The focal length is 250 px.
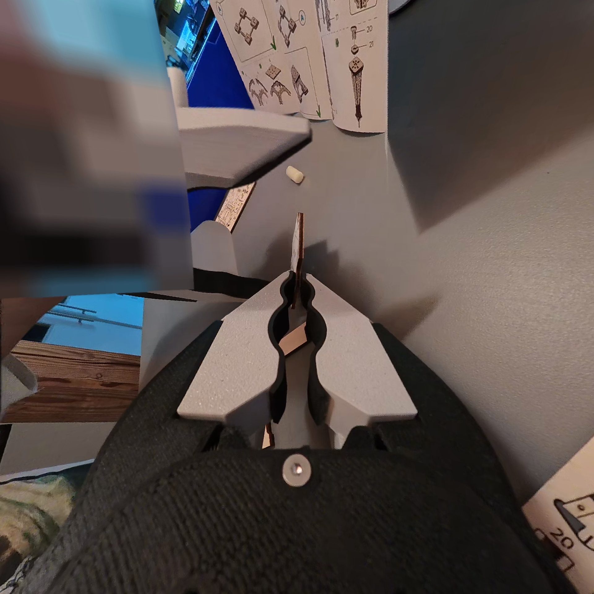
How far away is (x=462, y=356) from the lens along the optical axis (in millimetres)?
97

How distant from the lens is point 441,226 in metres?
0.119

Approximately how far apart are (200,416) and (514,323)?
0.107 metres

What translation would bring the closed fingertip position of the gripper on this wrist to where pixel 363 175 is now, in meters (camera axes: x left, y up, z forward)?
(-0.046, 0.070, 0.020)

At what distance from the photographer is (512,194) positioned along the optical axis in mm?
101

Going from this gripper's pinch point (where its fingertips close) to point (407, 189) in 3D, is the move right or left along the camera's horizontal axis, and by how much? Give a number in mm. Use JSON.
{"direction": "right", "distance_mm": 63}

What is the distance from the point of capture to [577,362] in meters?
0.074

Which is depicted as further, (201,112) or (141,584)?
(201,112)

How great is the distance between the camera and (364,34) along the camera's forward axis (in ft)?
0.471

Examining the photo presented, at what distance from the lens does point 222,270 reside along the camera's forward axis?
17.4 centimetres

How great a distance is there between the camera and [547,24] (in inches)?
4.34

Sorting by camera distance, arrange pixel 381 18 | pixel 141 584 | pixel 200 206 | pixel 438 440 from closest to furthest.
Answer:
pixel 141 584, pixel 438 440, pixel 381 18, pixel 200 206

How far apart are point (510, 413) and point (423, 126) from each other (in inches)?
5.98

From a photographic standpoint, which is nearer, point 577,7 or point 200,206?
point 577,7

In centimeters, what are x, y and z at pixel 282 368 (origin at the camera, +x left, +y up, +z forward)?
(0.4, -2.2, 7.6)

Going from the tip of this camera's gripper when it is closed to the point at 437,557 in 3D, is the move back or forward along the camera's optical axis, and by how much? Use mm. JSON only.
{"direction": "back", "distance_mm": 113}

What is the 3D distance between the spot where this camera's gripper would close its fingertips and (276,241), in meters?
0.096

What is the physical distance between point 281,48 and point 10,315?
1.040 feet

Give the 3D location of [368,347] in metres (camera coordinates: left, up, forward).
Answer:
(-0.024, -0.017, 0.083)

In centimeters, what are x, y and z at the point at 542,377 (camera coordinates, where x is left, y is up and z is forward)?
(-7.8, -2.5, 7.9)

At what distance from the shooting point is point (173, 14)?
4.554 meters

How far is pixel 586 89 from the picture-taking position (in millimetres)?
93

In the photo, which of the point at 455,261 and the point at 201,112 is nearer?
the point at 201,112

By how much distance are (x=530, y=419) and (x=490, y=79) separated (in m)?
0.154

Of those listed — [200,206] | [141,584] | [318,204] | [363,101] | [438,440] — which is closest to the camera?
[141,584]

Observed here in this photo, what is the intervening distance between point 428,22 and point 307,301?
0.212 meters

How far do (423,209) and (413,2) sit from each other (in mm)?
190
